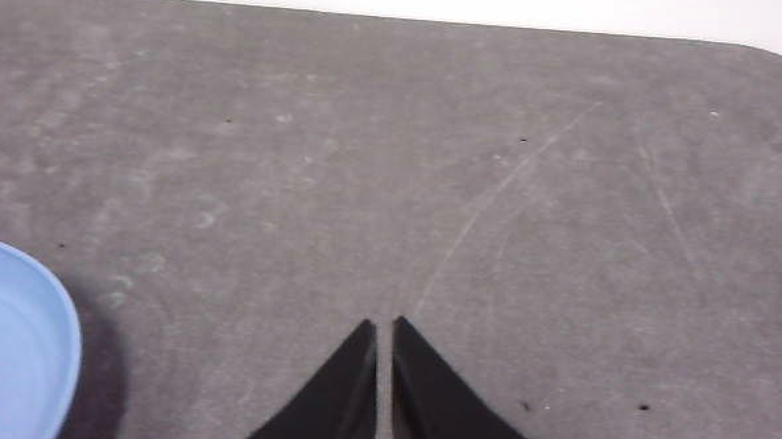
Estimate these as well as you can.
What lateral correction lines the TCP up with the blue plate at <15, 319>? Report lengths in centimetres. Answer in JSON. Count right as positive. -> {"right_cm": -15.9}
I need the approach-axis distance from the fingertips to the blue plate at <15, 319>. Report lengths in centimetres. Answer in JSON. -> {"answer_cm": 11.7}
